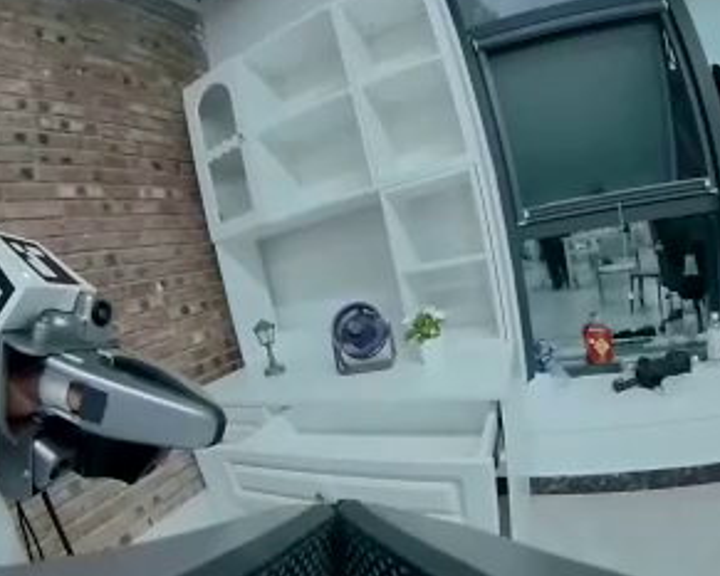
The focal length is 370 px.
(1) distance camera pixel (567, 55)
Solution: 1.35 m
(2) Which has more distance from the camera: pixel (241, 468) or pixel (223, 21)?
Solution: pixel (223, 21)
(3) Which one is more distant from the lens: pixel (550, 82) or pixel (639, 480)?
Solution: pixel (550, 82)
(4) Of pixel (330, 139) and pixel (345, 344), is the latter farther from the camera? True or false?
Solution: false
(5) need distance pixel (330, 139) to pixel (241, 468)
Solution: 1.17 m
